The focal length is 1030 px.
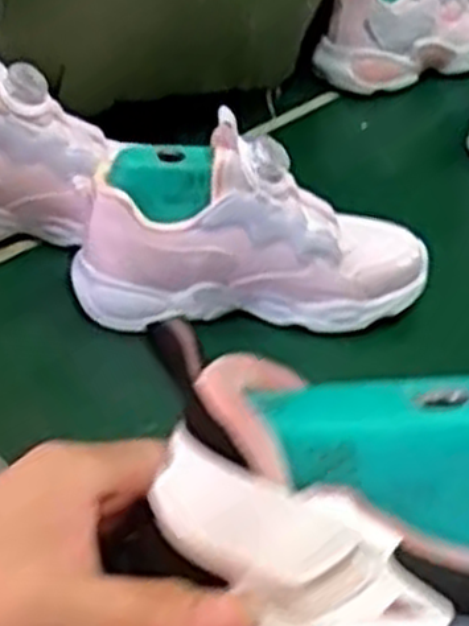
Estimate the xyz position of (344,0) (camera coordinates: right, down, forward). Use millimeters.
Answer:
(90, -253, 853)

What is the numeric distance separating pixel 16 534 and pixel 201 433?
58 mm

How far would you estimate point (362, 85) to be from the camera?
2.834ft

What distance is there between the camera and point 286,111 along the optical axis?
2.785ft

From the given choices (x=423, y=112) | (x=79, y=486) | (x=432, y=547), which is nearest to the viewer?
(x=432, y=547)

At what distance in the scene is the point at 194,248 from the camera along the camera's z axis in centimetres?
60.2

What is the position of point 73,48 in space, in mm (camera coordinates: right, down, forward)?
(-107, -176, 705)

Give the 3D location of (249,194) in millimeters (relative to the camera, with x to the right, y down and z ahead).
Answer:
(9, -67, 590)

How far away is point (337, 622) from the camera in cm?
26.7

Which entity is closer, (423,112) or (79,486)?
(79,486)

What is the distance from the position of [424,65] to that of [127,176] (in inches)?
15.69

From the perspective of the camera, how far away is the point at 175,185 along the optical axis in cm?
58.7

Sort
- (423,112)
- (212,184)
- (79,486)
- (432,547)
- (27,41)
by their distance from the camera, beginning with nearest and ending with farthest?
(432,547) < (79,486) < (212,184) < (27,41) < (423,112)

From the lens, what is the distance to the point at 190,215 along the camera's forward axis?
0.594 m

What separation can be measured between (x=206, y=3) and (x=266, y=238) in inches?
8.59

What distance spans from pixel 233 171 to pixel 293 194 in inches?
1.67

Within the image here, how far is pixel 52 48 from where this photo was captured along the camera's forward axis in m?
0.692

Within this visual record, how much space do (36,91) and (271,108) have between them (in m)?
0.246

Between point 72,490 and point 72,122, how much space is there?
410 millimetres

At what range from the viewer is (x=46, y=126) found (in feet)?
2.129

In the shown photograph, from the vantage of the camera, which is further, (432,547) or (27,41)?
(27,41)

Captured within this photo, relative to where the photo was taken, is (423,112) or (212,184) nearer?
(212,184)

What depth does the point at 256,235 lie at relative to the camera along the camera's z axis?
604 mm
